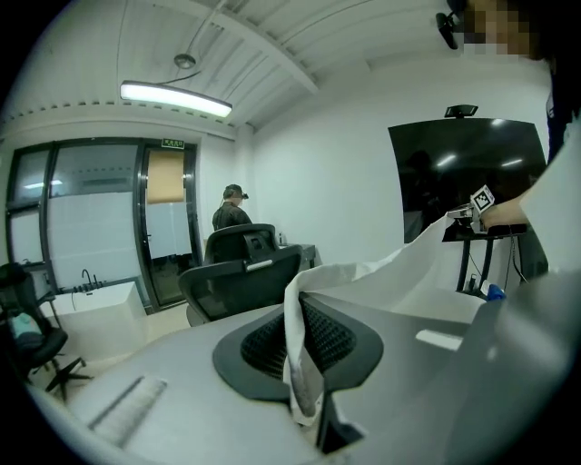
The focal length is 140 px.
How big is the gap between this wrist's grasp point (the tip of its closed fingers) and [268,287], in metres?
0.52

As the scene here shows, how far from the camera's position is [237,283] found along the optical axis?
0.46m

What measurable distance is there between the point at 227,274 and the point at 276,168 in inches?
70.15

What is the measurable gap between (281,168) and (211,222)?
4.478ft

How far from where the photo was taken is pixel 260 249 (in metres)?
0.45

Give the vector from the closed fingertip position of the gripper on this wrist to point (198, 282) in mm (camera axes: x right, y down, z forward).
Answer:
(-303, 119, 256)

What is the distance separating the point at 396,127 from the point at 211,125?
253.0 centimetres

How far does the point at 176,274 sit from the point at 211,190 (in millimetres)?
1514

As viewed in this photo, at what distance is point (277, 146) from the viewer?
1822mm

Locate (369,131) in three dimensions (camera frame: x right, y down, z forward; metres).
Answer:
(0.757, -0.946, 1.060)

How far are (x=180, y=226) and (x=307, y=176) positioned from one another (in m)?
2.10

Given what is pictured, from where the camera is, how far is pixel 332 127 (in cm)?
128.5

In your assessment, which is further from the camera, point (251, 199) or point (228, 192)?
point (251, 199)

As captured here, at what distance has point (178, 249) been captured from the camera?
182.8 centimetres

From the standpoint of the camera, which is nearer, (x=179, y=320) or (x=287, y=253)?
(x=287, y=253)

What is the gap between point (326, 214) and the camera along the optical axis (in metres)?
1.47

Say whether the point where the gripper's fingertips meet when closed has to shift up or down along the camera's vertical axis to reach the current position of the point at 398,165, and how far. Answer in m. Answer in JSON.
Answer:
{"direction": "up", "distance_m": 0.421}

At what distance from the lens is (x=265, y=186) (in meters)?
2.05

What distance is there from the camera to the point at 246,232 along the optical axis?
49.3 centimetres

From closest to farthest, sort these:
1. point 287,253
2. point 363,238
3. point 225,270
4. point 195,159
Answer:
point 225,270 → point 287,253 → point 363,238 → point 195,159

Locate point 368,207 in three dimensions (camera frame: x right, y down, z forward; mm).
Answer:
(718, -197, 1188)

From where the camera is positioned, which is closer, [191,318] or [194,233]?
[191,318]

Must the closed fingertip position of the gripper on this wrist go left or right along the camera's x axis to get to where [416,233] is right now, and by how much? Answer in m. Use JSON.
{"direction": "right", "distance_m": 0.707}

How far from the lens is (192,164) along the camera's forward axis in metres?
1.94

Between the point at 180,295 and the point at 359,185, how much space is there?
2995 millimetres

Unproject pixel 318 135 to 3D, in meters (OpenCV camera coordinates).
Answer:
(0.306, -1.087, 1.412)

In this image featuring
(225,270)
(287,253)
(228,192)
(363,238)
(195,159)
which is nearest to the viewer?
(225,270)
